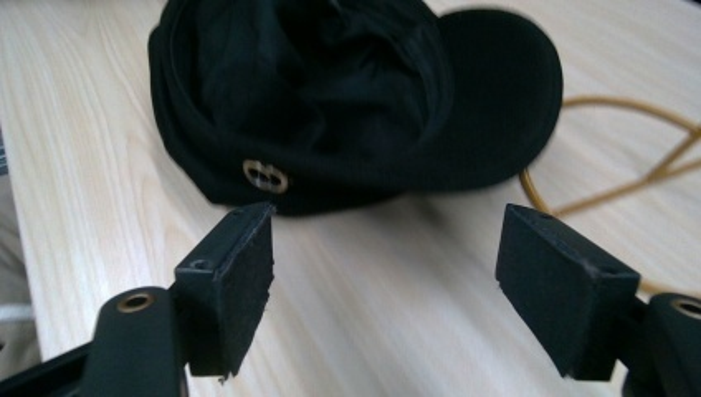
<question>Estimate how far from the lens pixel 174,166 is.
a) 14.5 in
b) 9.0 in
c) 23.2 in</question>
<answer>b) 9.0 in</answer>
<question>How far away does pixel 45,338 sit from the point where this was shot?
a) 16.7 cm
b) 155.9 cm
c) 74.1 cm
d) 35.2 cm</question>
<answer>a) 16.7 cm</answer>
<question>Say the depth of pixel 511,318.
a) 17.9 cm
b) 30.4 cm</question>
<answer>a) 17.9 cm</answer>
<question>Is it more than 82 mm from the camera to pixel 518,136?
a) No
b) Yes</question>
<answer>b) Yes</answer>
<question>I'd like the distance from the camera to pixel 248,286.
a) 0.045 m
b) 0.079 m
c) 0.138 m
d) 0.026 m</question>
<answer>b) 0.079 m</answer>
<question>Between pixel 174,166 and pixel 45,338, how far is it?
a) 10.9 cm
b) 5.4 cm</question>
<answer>a) 10.9 cm</answer>
